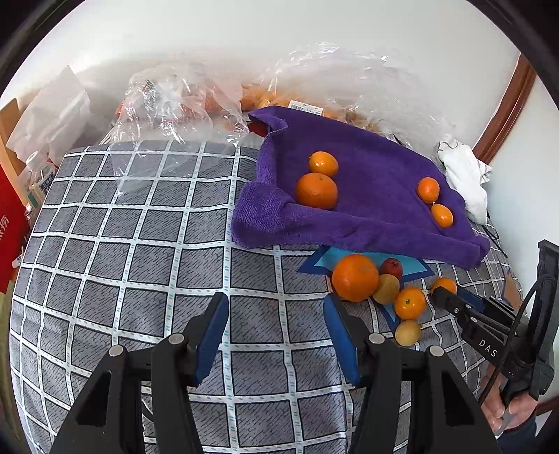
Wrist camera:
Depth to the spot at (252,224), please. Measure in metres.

Approximately 0.160 metres.

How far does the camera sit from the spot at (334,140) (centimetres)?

Approximately 29.6 centimetres.

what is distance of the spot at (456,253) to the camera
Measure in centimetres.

Approximately 21.2 centimetres.

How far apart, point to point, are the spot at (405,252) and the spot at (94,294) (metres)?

Approximately 0.297 metres.

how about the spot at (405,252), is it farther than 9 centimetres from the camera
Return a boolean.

True

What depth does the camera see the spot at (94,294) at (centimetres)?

Approximately 12.0 centimetres.

